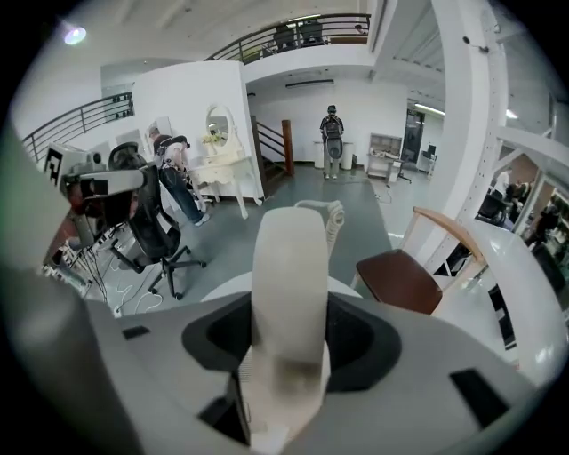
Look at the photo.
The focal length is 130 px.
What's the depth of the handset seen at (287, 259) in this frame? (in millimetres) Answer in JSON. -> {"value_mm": 85}
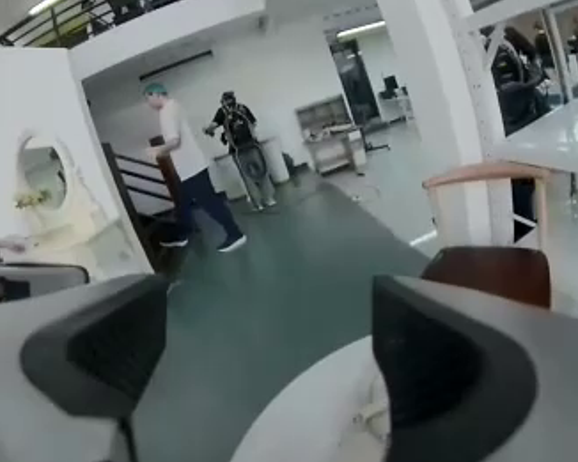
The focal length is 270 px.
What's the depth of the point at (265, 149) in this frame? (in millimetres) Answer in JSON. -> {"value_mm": 3977}
